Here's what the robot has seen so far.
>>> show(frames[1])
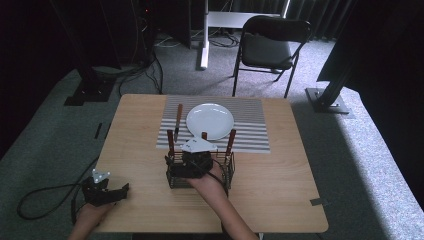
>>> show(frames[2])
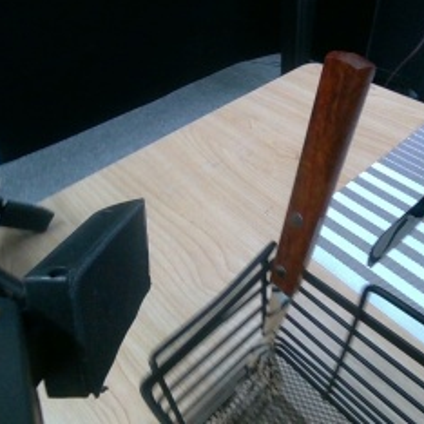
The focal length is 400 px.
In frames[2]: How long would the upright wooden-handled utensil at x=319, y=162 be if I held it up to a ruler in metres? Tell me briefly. Looks like 0.10 m.
